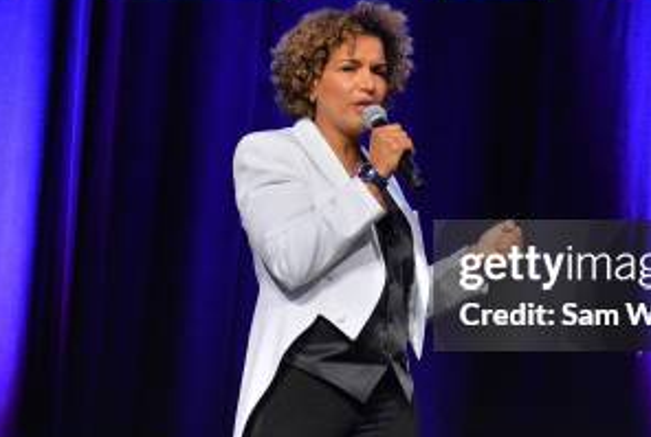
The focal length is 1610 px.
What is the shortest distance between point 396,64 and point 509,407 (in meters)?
2.36

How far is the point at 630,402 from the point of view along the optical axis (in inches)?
200

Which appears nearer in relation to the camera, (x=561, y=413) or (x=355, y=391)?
(x=355, y=391)

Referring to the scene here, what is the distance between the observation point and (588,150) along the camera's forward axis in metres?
5.19

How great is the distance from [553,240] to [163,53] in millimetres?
1403

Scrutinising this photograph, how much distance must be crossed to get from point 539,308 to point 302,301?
263cm

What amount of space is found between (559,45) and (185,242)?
138 cm

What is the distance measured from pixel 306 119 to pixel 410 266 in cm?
32

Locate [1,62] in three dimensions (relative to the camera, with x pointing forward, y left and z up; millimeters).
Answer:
(5358, 1085, 522)

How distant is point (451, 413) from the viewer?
5096mm

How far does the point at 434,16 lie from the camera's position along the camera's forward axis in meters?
5.34

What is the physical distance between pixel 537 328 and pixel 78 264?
1.49m

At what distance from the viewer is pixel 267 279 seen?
8.72ft

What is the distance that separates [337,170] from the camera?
2.69 m

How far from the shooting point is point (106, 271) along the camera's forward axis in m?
5.21

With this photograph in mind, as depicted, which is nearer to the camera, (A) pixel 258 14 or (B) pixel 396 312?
(B) pixel 396 312

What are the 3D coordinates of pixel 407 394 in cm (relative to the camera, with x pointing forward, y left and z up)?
(263, -13, -29)

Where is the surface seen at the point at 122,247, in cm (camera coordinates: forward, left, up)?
(522, 66, -9)

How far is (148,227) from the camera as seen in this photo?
5.23 meters

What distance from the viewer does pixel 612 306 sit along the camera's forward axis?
199 inches

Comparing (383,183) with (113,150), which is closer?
(383,183)
